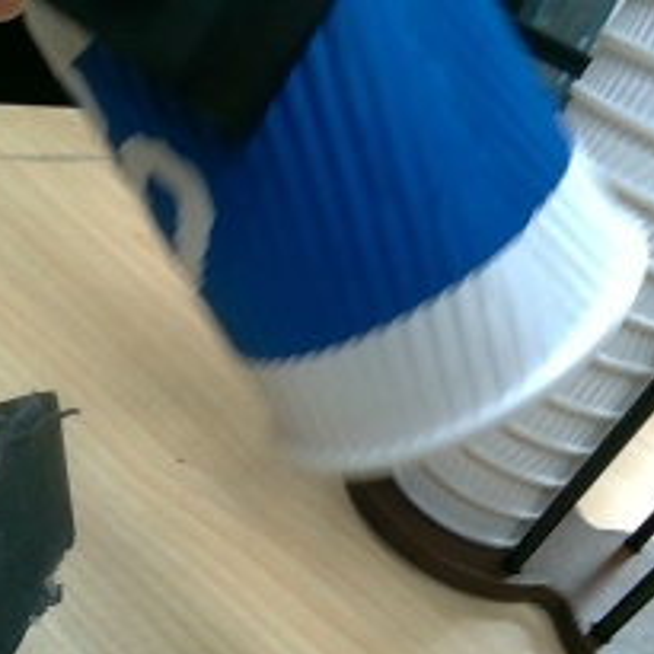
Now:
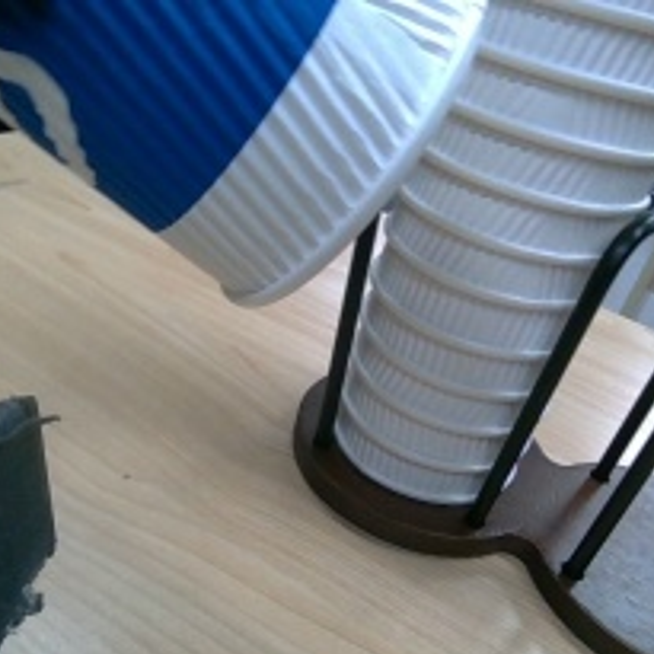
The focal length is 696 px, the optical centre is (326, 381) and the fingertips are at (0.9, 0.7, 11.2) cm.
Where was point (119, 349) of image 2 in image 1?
[183, 335]
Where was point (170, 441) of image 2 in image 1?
[225, 434]
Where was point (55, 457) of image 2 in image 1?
[111, 433]
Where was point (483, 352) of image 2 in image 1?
[556, 403]
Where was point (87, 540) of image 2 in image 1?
[138, 516]
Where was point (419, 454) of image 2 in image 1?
[469, 491]
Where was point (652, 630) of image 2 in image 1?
out of view
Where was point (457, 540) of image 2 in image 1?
[492, 583]
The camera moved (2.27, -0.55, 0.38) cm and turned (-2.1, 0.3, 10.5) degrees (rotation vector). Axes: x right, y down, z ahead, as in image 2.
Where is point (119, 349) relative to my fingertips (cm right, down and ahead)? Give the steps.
Same point in image 1: (183, 335)
Lens distortion: small
Corrected for the turn = (183, 335) rotated by (2.1, -0.3, -10.5) degrees = (171, 337)
Shift in x = 171 - 119 = 52 px
Pixels from centre = 171 - 326 = -155 px
Depth = (focal length × move right - pixels from centre × move ahead) / shift = (696 × 2.27 - (-155) × 0.38) / 52 = (1579.92 - (-58.9)) / 52 = 1638.82 / 52 = 31.5 cm
Right of the camera = (x - centre x) × depth / focal length = (119 - 326) × 31.5 / 696 = -9.4 cm
Down from the camera = (y - centre y) × depth / focal length = (349 - 381) × 31.5 / 696 = -1.4 cm
From the fingertips = (right, down, depth) - fingertips = (-9.4, -1.4, 31.5) - (0.9, 0.7, 11.2) = (-10.3, -2.1, 20.3) cm
Between the fingers? no
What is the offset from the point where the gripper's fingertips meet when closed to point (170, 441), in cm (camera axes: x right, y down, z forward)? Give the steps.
Same point in image 1: (225, 434)
Lens distortion: small
Corrected for the turn = (225, 434) rotated by (2.1, -0.3, -10.5) degrees = (231, 426)
Shift in x = 231 - 170 = 61 px
Pixels from centre = 231 - 326 = -95 px
Depth = (focal length × move right - pixels from centre × move ahead) / shift = (696 × 2.27 - (-95) × 0.38) / 61 = (1579.92 - (-36.1)) / 61 = 1616.02 / 61 = 26.5 cm
Right of the camera = (x - centre x) × depth / focal length = (170 - 326) × 26.5 / 696 = -5.9 cm
Down from the camera = (y - centre y) × depth / focal length = (441 - 381) × 26.5 / 696 = 2.3 cm
From the fingertips = (right, down, depth) - fingertips = (-5.9, 2.3, 26.5) - (0.9, 0.7, 11.2) = (-6.8, 1.6, 15.3) cm
Between the fingers? no
